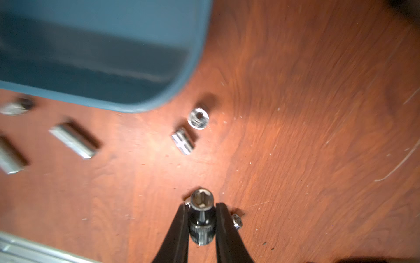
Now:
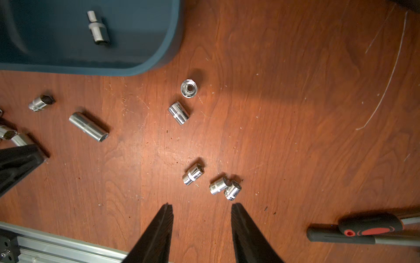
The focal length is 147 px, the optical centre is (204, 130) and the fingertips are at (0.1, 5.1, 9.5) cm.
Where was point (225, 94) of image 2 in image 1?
[238, 125]
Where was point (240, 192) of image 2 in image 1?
[240, 225]
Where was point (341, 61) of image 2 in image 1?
[375, 108]
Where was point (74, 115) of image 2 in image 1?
[59, 127]
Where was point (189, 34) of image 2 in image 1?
[206, 53]
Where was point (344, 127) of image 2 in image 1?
[362, 177]
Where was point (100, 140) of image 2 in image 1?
[89, 158]
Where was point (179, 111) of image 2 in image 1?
[183, 140]
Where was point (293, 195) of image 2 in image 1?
[294, 234]
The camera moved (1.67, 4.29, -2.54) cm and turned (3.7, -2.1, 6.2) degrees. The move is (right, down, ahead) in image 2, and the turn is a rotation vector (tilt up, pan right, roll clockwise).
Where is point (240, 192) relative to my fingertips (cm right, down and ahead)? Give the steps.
In image 1: (240, 225)
Lens distortion: small
Corrected for the turn = (240, 225) rotated by (-3.7, 2.1, -6.2) degrees = (259, 235)
Parallax in y = 235 - 192 = 43 px
Pixels from centre = 235 - 130 = 105 px
Depth = (focal length * move down - pixels from centre * move ahead) / parallax = (147 * 4.29 - 105 * (-2.54)) / 43 = (630.63 - (-266.7)) / 43 = 897.33 / 43 = 20.9 cm
Right of the camera ~ 5.1 cm
Down from the camera ~ 8.3 cm
Offset = (right, down, depth) - fingertips = (5.1, 8.3, 20.9) - (0.1, 5.1, 9.5) = (5.0, 3.2, 11.4) cm
Between the fingers? no
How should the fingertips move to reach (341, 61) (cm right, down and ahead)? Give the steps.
In image 1: (375, 108)
Lens distortion: small
Corrected for the turn = (375, 108) rotated by (-3.7, 2.1, -6.2) degrees = (383, 98)
Parallax in x = 383 - 341 = 42 px
Pixels from centre = 383 - 204 = 179 px
Depth = (focal length * move right - pixels from centre * move ahead) / parallax = (147 * 1.67 - 179 * (-2.54)) / 42 = (245.49 - (-454.66)) / 42 = 700.15 / 42 = 16.7 cm
Right of the camera ~ 15.6 cm
Down from the camera ~ -7.2 cm
Offset = (right, down, depth) - fingertips = (15.6, -7.2, 16.7) - (0.1, 5.1, 9.5) = (15.5, -12.3, 7.2) cm
Between the fingers? no
